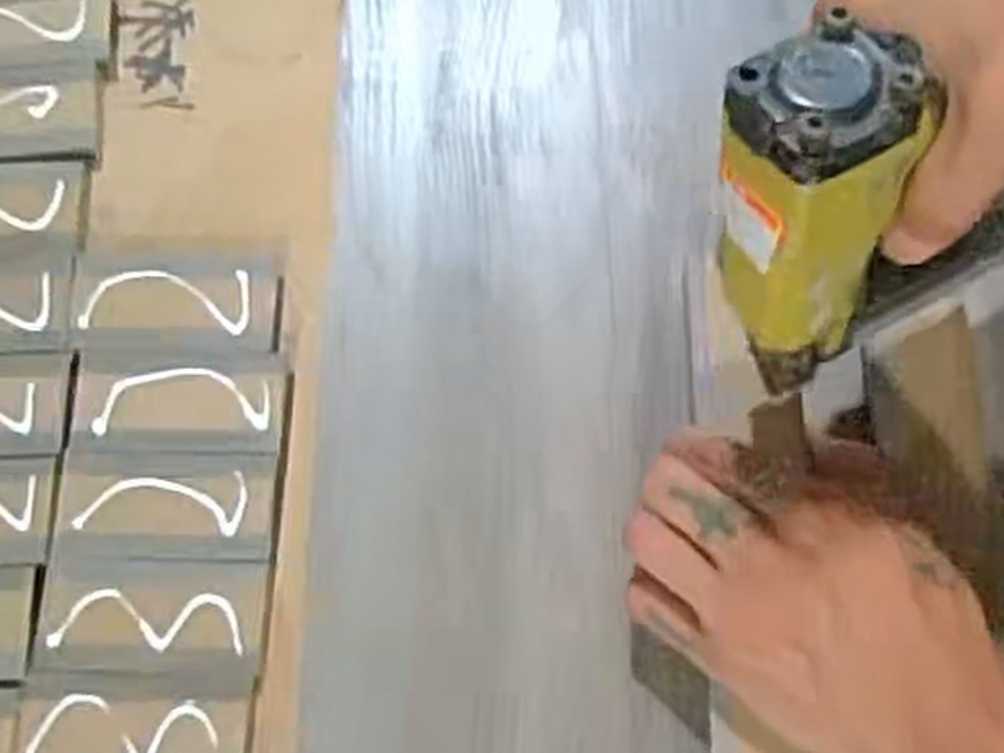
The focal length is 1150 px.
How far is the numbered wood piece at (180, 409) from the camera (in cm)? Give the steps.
Edge pixels: (74, 400), (287, 406)
Actual size ≈ 8.1 cm
Apparent size = sqrt((287 - 74)^2 + (406 - 400)^2) = 213 px
Distance from the camera = focal length * actual size / apparent size = 1150 * 8.1 / 213 = 43.7 cm
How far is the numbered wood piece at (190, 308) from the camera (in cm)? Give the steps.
Edge pixels: (73, 300), (283, 304)
Actual size ≈ 8.3 cm
Apparent size = sqrt((283 - 73)^2 + (304 - 300)^2) = 210 px
Distance from the camera = focal length * actual size / apparent size = 1150 * 8.3 / 210 = 45.5 cm
